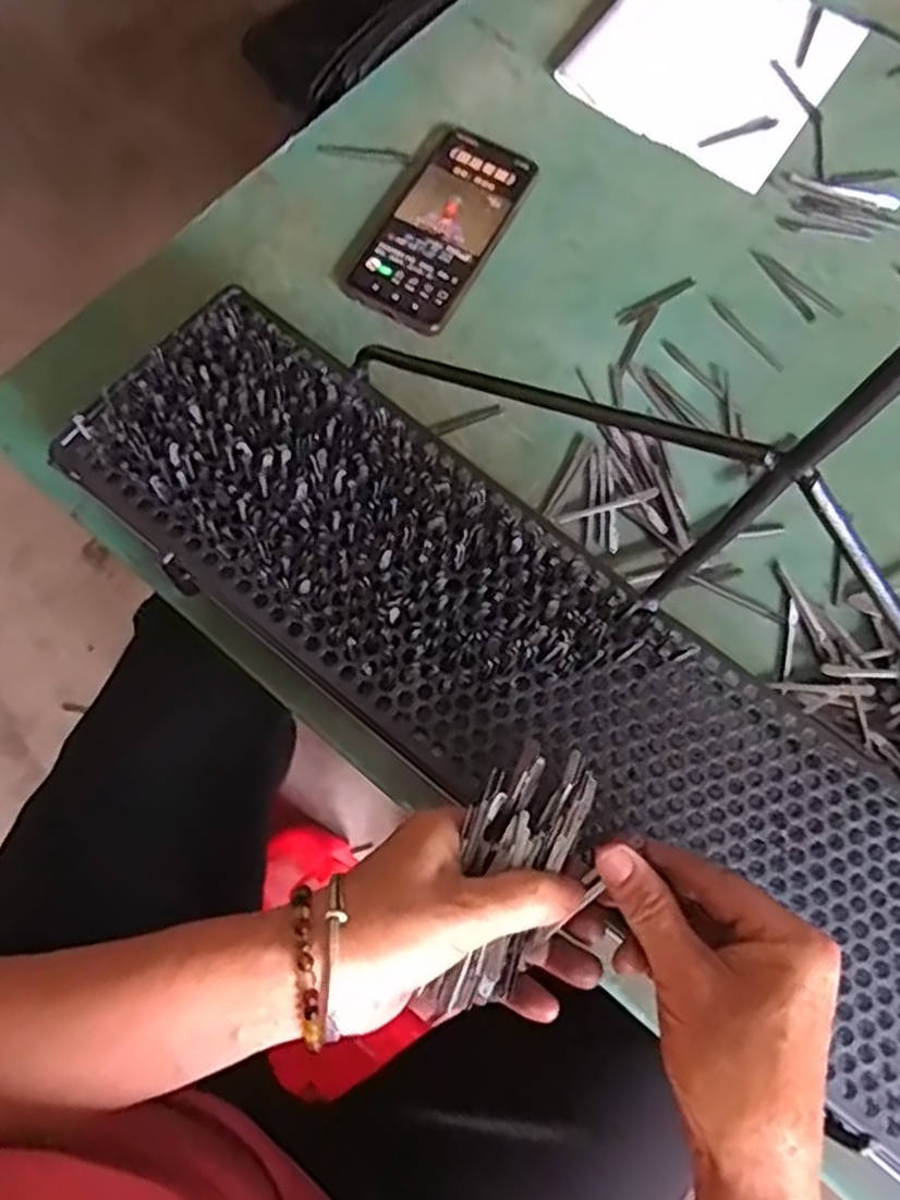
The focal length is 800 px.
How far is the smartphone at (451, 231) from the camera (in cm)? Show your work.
Edge pixels: (496, 143), (388, 317)
Actual size across the view ≈ 14.2 cm
Apparent size = √((496 − 388)² + (317 − 143)²) = 205 px
Distance from the camera = focal length × actual size ÷ apparent size = 800 × 14.2 ÷ 205 = 55.4 cm
